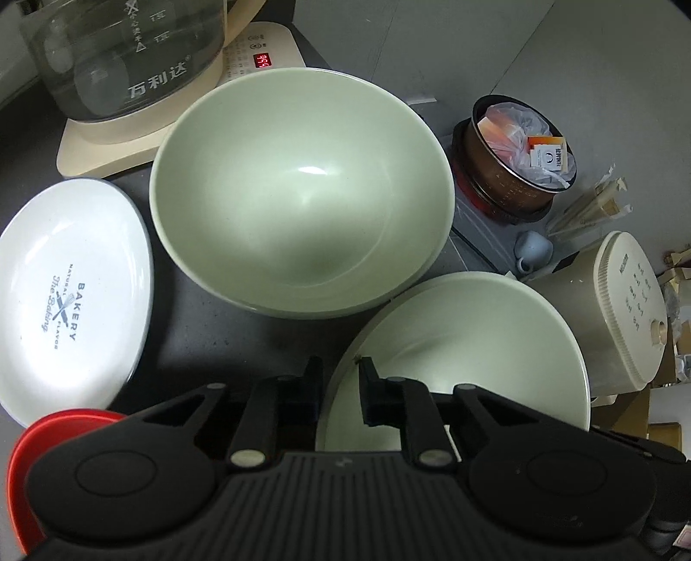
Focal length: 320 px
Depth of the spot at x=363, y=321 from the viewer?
About 0.207 m.
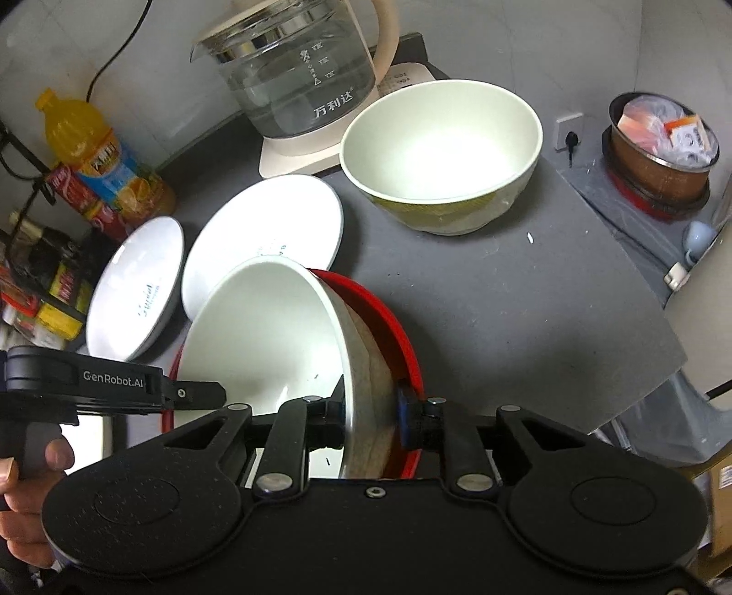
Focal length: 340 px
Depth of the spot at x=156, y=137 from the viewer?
About 0.385 m.
